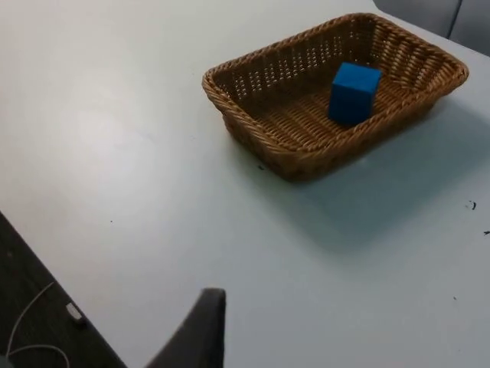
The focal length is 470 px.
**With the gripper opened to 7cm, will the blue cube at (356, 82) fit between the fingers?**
Yep

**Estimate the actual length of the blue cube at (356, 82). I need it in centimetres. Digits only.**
6.8

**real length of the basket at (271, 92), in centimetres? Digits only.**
27.2

